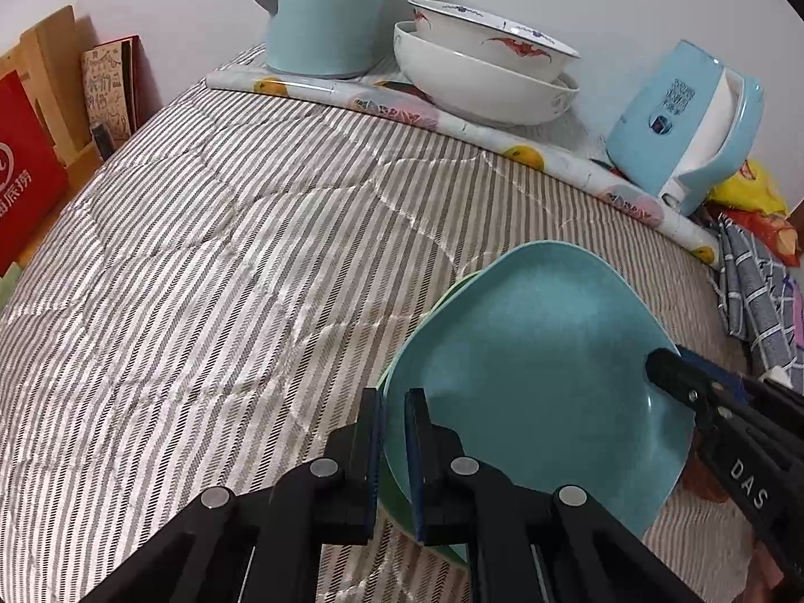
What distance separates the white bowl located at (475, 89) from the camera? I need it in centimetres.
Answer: About 24.1 cm.
